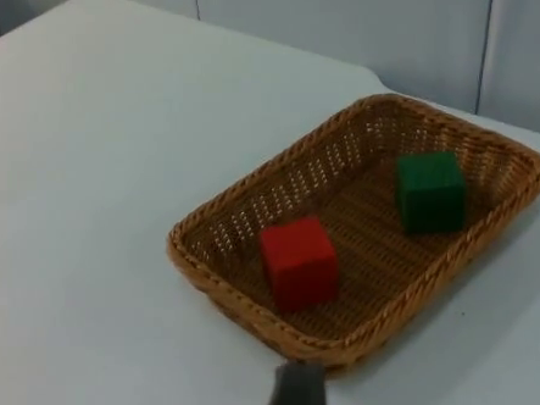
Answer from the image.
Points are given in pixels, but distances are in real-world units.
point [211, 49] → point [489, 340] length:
535 mm
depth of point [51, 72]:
926 mm
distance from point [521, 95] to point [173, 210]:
374 mm
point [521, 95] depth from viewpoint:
771 mm
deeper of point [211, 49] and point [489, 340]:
point [211, 49]
